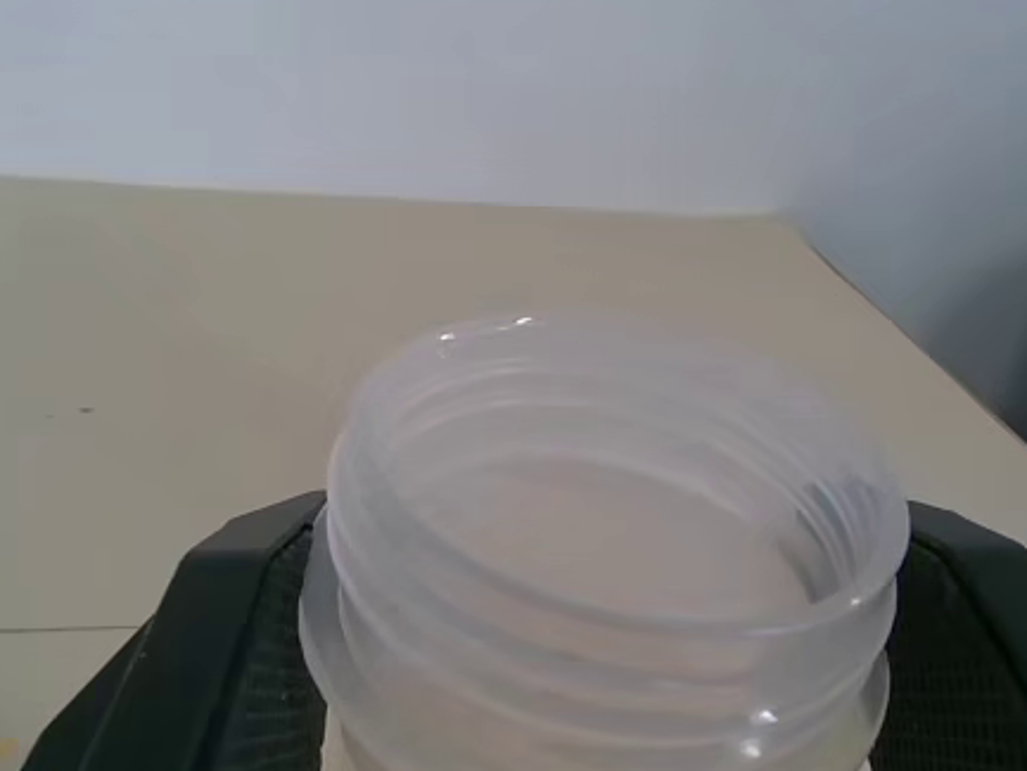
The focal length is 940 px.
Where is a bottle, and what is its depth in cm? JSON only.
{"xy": [546, 696], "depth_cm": 6.7}
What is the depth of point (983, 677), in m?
0.068
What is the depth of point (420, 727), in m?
0.071
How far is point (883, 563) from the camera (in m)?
0.078
